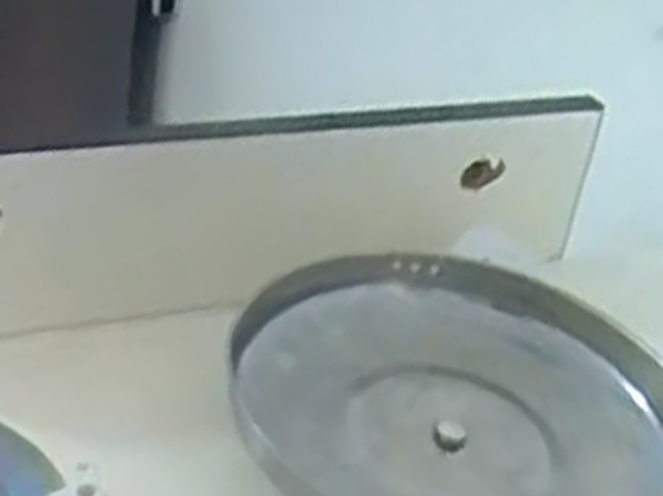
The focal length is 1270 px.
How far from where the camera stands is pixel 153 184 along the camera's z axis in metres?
0.556

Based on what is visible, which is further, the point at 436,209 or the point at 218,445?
the point at 436,209

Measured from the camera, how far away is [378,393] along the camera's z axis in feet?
1.736

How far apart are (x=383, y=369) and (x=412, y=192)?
0.112 metres

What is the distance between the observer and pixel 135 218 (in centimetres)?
56.1

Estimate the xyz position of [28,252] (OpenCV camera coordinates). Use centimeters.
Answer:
(-13.3, 0.2, 54.8)

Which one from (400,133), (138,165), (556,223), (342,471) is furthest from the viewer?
(556,223)

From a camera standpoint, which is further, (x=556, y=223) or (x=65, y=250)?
(x=556, y=223)

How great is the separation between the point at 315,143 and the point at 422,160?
5.9 centimetres

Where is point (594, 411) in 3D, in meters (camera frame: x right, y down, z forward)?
(0.108, 0.068, 0.527)

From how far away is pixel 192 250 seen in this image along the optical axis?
0.582m

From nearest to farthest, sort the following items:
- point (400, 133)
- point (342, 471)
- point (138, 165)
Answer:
point (342, 471)
point (138, 165)
point (400, 133)

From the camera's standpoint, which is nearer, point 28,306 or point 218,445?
point 218,445

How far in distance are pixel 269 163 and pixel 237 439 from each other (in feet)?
0.464

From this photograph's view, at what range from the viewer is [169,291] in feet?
1.927

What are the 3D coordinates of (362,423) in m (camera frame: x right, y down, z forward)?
(0.013, 0.071, 0.509)

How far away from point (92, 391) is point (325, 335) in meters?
0.121

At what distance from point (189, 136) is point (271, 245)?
0.235 feet

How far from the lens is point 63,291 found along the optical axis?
0.565 meters

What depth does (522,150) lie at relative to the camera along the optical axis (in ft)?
2.142

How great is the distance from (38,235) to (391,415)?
0.563ft

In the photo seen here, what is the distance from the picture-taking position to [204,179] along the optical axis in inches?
22.35

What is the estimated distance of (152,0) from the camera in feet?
4.589
